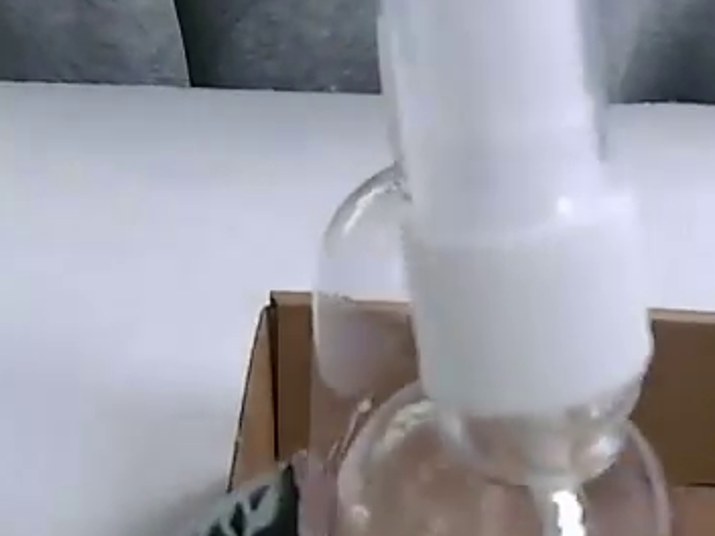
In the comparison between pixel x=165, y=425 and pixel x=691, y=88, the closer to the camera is pixel x=165, y=425.
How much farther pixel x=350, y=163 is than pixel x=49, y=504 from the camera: 14.3 centimetres.
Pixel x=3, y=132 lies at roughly 39.1 centimetres from the camera.
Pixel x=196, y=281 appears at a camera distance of 30.9 centimetres.
